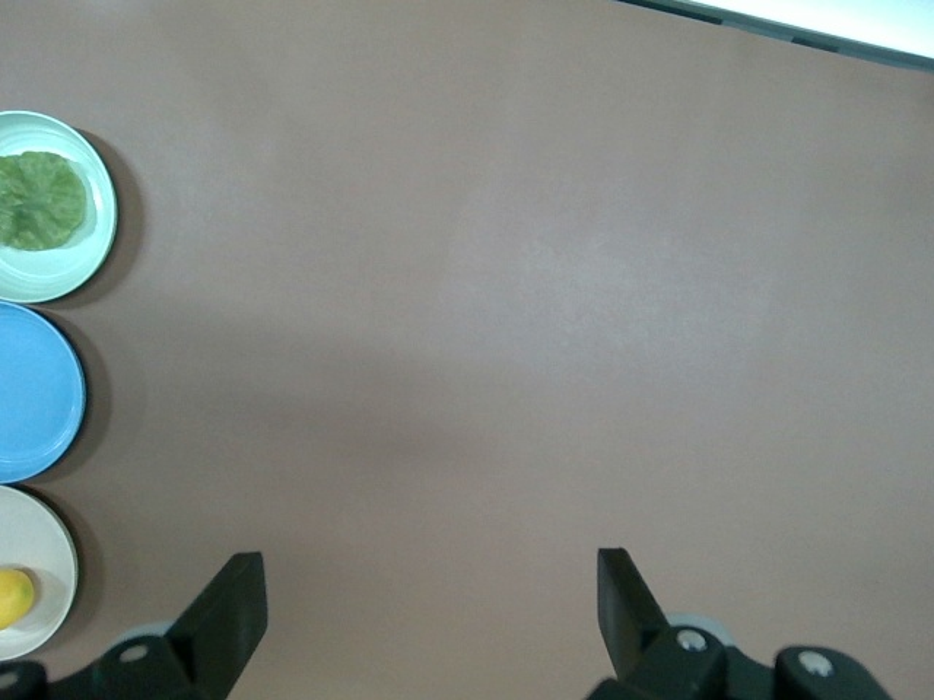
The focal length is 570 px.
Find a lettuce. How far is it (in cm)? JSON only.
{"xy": [44, 197], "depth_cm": 57.3}
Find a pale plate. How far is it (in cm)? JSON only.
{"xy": [37, 546], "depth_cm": 60.8}
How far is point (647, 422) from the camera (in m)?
0.591
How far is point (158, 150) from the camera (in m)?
0.601
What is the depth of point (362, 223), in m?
0.595
